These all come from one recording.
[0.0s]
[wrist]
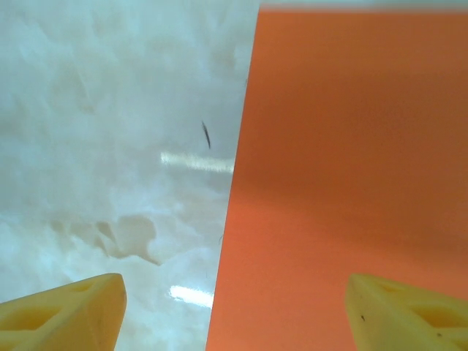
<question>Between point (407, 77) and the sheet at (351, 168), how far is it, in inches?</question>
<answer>1.7</answer>
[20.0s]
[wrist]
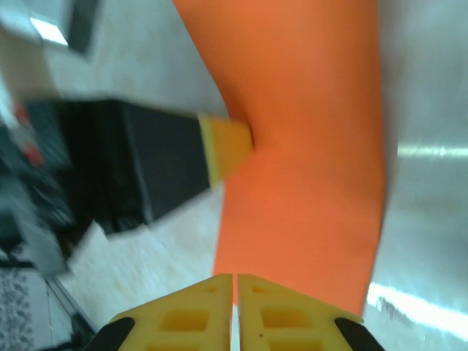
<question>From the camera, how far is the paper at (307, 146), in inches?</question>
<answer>5.5</answer>
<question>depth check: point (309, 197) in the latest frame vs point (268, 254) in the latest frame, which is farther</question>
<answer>point (268, 254) in the latest frame</answer>
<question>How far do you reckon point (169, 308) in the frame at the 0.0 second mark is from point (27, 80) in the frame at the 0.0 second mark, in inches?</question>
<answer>6.4</answer>
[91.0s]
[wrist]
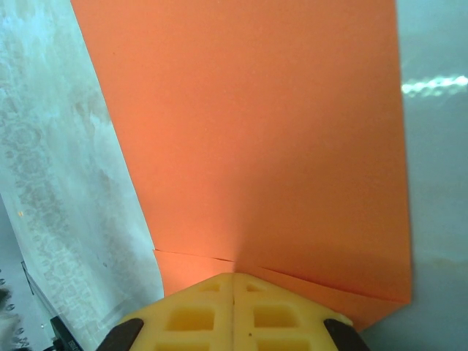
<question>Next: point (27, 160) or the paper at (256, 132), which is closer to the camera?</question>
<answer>paper at (256, 132)</answer>
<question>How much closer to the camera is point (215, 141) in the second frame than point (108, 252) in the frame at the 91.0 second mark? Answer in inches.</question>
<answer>1.9</answer>
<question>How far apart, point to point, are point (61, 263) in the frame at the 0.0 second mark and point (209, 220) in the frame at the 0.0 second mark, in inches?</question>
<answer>4.2</answer>
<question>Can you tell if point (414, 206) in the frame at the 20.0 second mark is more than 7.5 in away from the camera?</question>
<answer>No</answer>
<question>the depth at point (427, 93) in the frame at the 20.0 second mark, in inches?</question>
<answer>4.0</answer>
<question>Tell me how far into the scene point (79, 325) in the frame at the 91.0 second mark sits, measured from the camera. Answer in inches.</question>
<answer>12.5</answer>
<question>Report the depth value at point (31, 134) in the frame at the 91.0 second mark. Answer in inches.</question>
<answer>8.8</answer>
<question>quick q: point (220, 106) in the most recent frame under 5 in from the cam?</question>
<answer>Yes</answer>
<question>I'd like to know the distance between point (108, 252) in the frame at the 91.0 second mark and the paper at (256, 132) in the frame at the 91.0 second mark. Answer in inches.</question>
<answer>5.7</answer>
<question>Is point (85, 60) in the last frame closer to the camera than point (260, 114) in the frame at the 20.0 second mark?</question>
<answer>Yes</answer>
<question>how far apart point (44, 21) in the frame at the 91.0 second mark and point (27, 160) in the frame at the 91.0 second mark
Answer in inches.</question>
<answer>6.3</answer>
